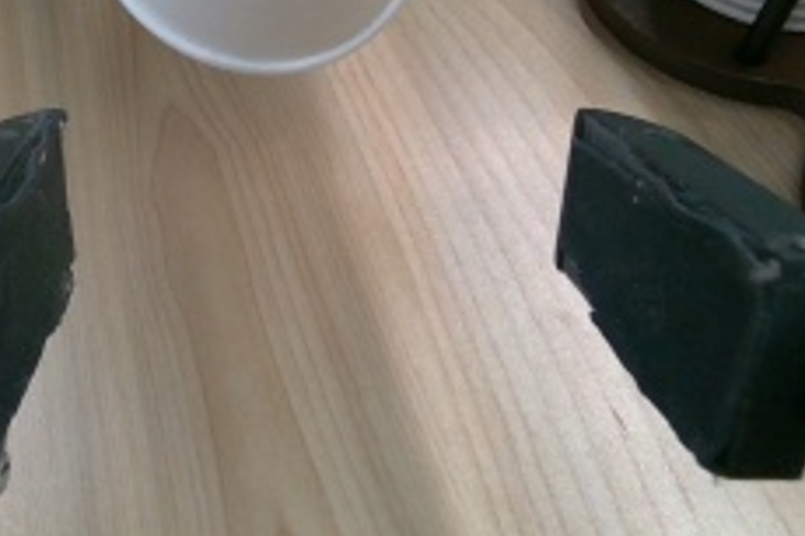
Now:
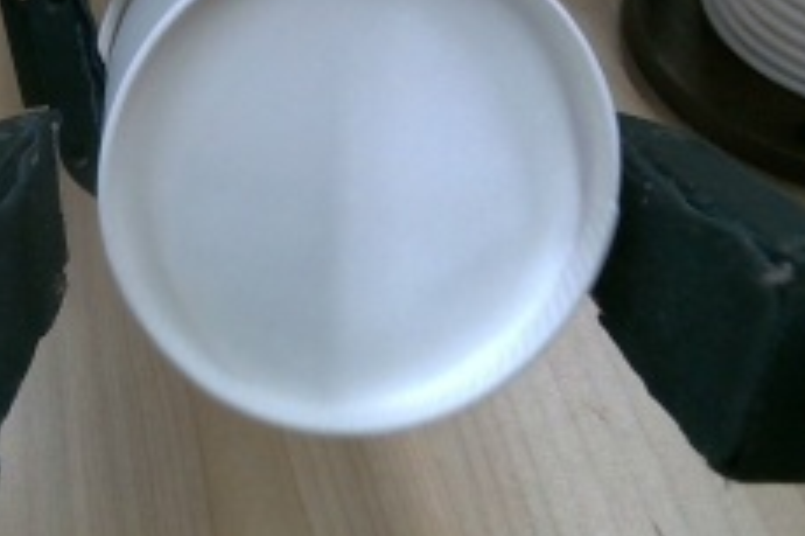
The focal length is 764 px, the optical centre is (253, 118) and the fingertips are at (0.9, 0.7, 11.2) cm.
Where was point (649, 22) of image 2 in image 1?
out of view
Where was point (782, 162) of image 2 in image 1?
[723, 82]
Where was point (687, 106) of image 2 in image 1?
[636, 40]
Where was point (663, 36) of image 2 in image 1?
out of view
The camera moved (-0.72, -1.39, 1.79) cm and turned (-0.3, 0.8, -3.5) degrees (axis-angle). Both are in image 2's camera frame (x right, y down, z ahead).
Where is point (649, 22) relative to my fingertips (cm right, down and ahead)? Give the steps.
Match in image 1: out of view, so can't triangulate
Depth by eye ≈ 21.5 cm
Right of the camera = (x − centre x) × depth / focal length = (649 − 253) × 21.5 / 764 = 11.1 cm
Down from the camera = (y − centre y) × depth / focal length = (22 − 118) × 21.5 / 764 = -2.7 cm
Offset = (right, down, depth) − fingertips = (11.1, -2.7, 21.5) − (0.9, 0.7, 11.2) = (10.2, -3.4, 10.3) cm
Between the fingers? no
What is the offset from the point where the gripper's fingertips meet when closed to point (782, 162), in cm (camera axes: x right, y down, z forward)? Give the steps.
Match in image 1: (723, 82)
Lens distortion: small
Without the rotation = (723, 82) rotated by (0.3, -0.8, 3.5) degrees = (710, 107)
Shift in x = 710 − 782 = -72 px
Pixels from centre = 710 − 253 = 457 px
Depth = (focal length × move right − pixels from centre × move ahead) / shift = (764 × (-0.72) − 457 × 1.79) / (-72) = (-550.08 − 818.03) / (-72) = -1368.11 / (-72) = 19.0 cm
Right of the camera = (x − centre x) × depth / focal length = (782 − 253) × 19.0 / 764 = 13.2 cm
Down from the camera = (y − centre y) × depth / focal length = (162 − 118) × 19.0 / 764 = 1.1 cm
Offset = (right, down, depth) − fingertips = (13.2, 1.1, 19.0) − (0.9, 0.7, 11.2) = (12.3, 0.4, 7.8) cm
Between the fingers? no
